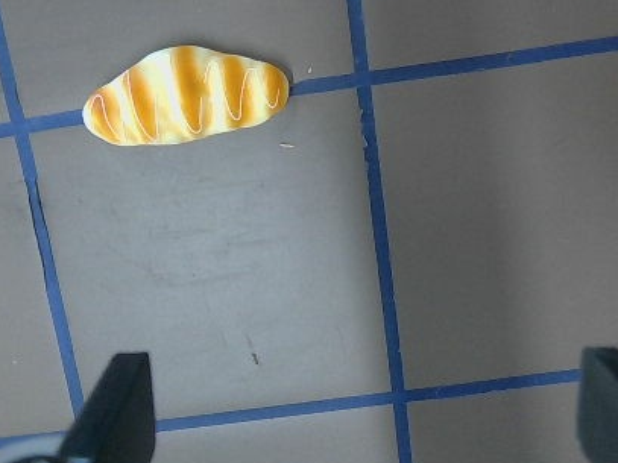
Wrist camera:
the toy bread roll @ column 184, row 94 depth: 450 mm
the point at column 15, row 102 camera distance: 485 mm
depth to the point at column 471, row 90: 479 mm
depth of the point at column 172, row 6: 467 mm
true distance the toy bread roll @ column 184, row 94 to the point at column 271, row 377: 221 mm
